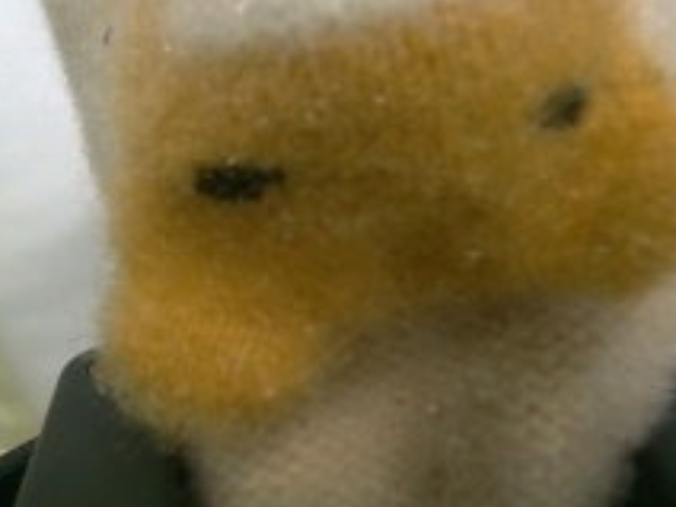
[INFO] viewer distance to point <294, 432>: 63mm
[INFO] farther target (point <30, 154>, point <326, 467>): Point <30, 154>
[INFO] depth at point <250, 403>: 62mm
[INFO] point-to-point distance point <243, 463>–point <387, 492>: 14mm
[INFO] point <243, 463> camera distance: 64mm
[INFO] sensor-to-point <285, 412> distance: 63mm
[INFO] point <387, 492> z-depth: 64mm
